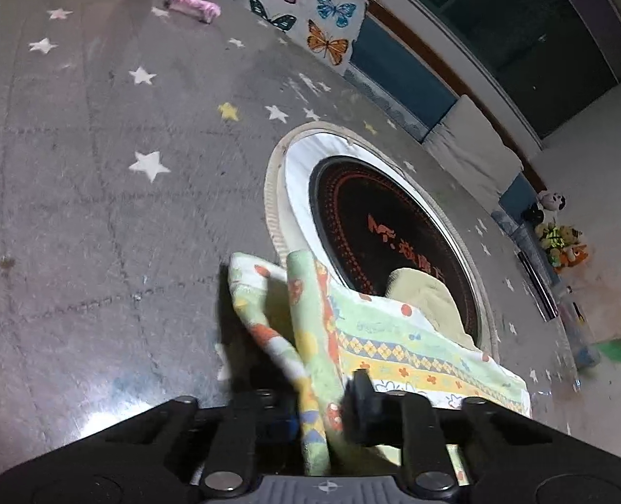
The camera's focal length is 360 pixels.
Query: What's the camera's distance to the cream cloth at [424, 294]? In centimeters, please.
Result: 28.4 cm
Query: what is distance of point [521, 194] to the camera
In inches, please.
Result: 78.7 in
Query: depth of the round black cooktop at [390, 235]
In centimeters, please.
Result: 33.3 cm
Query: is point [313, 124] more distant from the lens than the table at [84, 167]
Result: yep
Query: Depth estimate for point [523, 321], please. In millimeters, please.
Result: 468 mm
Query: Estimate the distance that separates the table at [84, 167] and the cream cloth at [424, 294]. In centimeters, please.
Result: 25.8 cm
